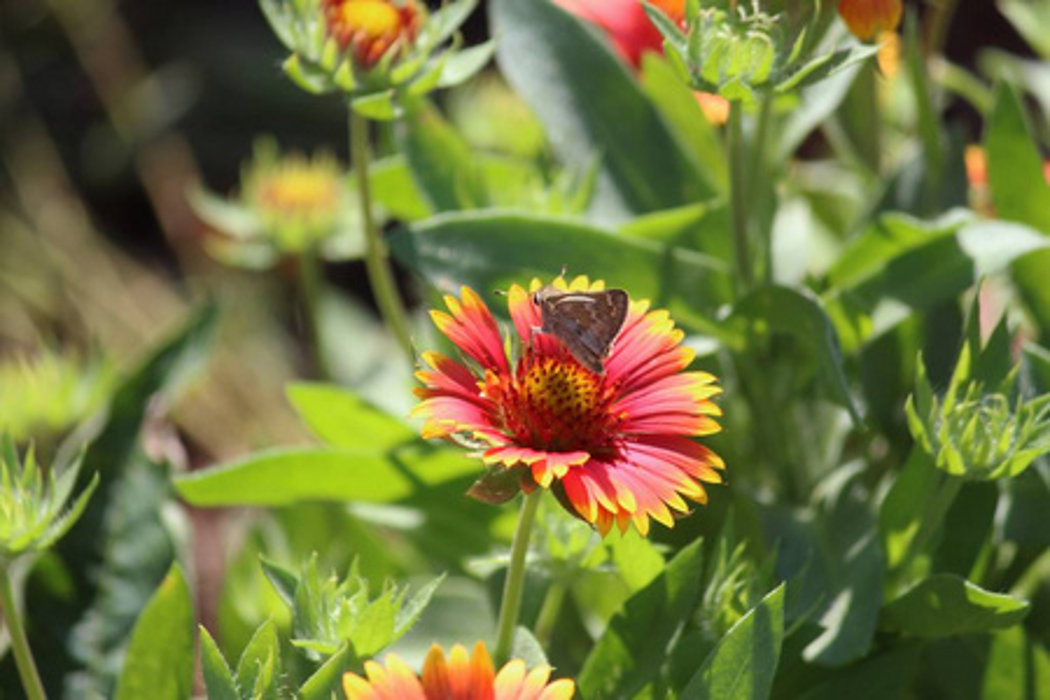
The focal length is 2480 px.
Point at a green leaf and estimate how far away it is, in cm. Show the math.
Location: (554, 250)
Edges: (393, 236), (729, 281)
Apparent size = √((729 − 393)² + (281 − 236)²) = 339 px
Actual size ≈ 7.6 cm
Distance from the camera = focal length × actual size ÷ apparent size = 2480 × 7.6 ÷ 339 = 55.6 cm
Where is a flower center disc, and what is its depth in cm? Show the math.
Location: (558, 404)
Edges: (502, 386), (612, 425)
Apparent size = √((612 − 502)² + (425 − 386)²) = 117 px
Actual size ≈ 2.3 cm
Distance from the camera = focal length × actual size ÷ apparent size = 2480 × 2.3 ÷ 117 = 48.8 cm
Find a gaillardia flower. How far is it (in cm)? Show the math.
Location: (577, 409)
Edges: (425, 353), (722, 465)
Apparent size = √((722 − 425)² + (465 − 353)²) = 317 px
Actual size ≈ 6.1 cm
Distance from the camera = focal length × actual size ÷ apparent size = 2480 × 6.1 ÷ 317 = 47.7 cm
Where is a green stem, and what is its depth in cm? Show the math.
Location: (376, 241)
Edges: (351, 110), (409, 358)
Apparent size = √((409 − 351)² + (358 − 110)²) = 255 px
Actual size ≈ 6.1 cm
Distance from the camera = focal length × actual size ÷ apparent size = 2480 × 6.1 ÷ 255 = 59.3 cm
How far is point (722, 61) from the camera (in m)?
0.494
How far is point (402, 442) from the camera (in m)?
0.610
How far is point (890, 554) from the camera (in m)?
0.536
